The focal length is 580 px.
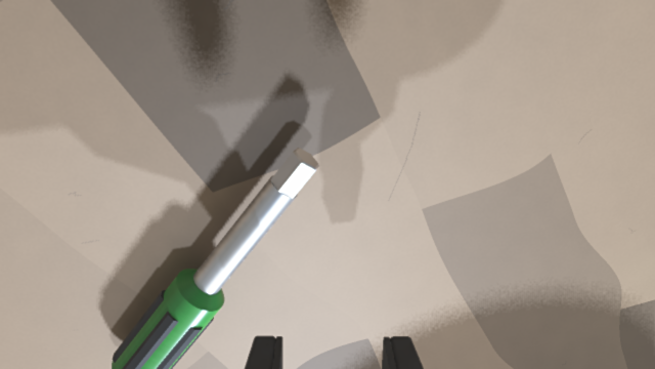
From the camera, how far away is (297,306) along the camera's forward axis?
184 mm

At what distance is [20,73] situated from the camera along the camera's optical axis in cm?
12.6

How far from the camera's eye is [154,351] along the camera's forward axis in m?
0.161

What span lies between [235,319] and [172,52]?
3.49 inches

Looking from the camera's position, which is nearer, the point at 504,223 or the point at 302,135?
the point at 302,135

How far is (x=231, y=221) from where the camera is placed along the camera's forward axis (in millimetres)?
160

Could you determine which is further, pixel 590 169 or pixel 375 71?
pixel 590 169

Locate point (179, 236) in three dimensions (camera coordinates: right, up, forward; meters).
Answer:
(-0.040, -0.014, 0.159)

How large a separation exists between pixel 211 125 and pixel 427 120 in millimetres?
55

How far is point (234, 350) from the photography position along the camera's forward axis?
19.0 centimetres

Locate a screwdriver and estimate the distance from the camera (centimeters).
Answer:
(204, 285), 15.6 centimeters

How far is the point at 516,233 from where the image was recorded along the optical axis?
0.183 m

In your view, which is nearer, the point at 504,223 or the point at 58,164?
the point at 58,164

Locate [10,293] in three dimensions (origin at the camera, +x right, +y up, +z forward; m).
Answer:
(-0.087, -0.030, 0.160)

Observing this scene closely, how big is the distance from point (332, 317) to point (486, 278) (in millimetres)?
53

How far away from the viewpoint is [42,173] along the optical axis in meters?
0.141

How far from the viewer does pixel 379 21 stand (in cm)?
13.4

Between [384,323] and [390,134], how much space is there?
74 millimetres
